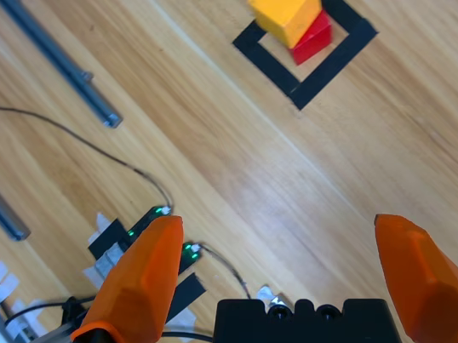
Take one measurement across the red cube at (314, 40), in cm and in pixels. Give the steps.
True size ≈ 4.8 cm
Edges: (296, 62), (329, 22)
Size in the image = √((329 - 296)² + (62 - 22)²) = 52 px
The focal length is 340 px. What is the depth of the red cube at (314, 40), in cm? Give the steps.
Depth = focal length · true size / size in the image = 340 · 4.8 / 52 = 31.4 cm
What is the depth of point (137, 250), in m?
0.112
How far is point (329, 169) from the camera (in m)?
0.331
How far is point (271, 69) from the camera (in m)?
0.336
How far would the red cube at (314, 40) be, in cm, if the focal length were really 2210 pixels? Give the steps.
Depth = focal length · true size / size in the image = 2210 · 4.8 / 52 = 204.0 cm
